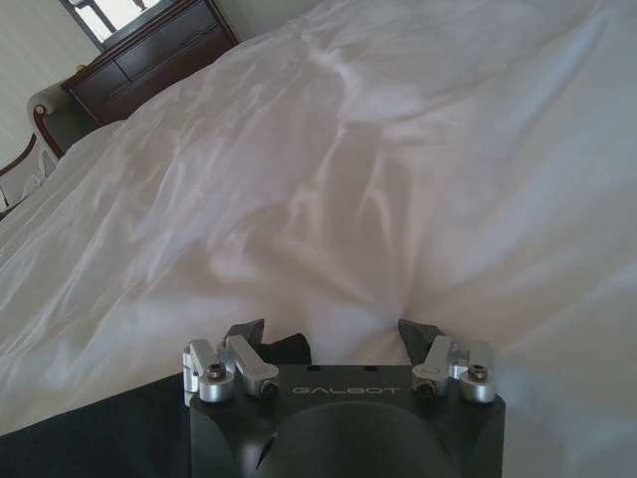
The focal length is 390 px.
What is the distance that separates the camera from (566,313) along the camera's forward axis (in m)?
0.15

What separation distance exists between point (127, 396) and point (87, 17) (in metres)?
3.37

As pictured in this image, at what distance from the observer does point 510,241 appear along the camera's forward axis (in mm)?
184

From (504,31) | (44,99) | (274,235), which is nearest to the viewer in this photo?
(274,235)

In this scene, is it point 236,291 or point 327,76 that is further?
point 327,76

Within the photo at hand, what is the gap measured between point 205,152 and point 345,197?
0.889ft

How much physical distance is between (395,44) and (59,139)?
276.5 cm

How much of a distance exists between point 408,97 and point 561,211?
0.675 feet

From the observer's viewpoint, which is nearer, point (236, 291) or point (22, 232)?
point (236, 291)

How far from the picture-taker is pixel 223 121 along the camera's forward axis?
22.72 inches

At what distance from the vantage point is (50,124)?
2.47 meters

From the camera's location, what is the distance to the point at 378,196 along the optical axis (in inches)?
10.48

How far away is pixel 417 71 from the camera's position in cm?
37.1

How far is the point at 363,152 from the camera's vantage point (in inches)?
12.91

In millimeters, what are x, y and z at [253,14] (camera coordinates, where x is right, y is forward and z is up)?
(-460, 2928, 1724)

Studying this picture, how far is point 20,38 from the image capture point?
9.091 ft

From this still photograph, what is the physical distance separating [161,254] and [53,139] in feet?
8.87

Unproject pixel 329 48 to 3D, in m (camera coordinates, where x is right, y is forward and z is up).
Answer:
(0.026, 0.631, 0.315)

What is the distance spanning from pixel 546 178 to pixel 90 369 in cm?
31.6

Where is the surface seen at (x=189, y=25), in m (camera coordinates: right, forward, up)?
(-0.800, 2.488, 1.396)

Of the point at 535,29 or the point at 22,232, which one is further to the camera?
the point at 22,232

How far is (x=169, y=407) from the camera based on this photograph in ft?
0.69

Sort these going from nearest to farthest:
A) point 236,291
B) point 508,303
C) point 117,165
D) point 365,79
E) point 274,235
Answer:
point 508,303, point 236,291, point 274,235, point 365,79, point 117,165
